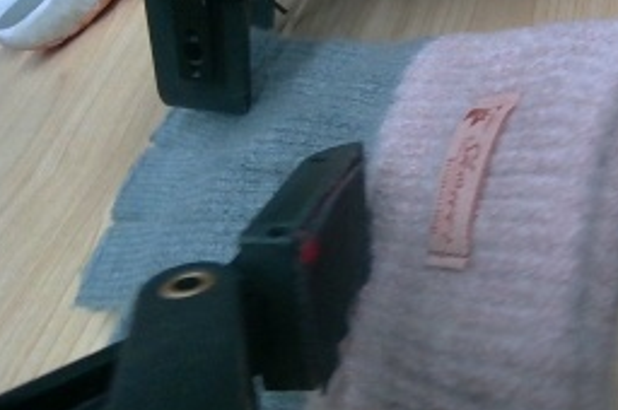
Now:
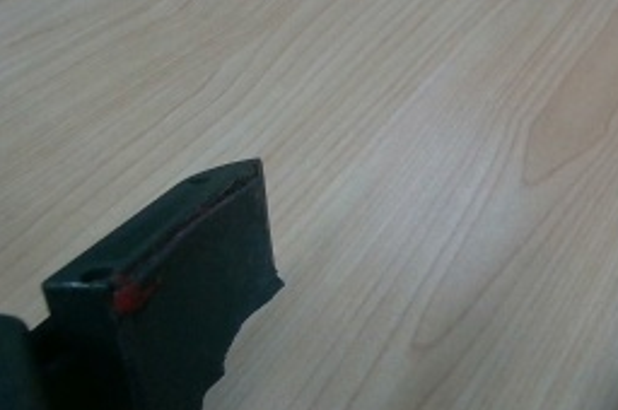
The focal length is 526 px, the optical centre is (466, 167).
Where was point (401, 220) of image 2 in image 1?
hidden
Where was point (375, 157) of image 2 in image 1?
hidden
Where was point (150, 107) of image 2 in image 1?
[46, 292]
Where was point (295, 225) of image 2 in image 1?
hidden
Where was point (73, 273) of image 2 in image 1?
on the gripper
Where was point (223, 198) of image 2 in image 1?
on the gripper
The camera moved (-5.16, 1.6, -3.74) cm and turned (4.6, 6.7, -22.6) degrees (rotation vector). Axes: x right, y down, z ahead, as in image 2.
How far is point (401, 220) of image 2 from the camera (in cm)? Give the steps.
Same point in image 1: hidden, so can't triangulate
Depth by eye ≈ 15.5 cm
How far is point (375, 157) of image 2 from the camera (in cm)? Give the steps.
Same point in image 1: hidden, so can't triangulate
Depth by eye ≈ 17.1 cm
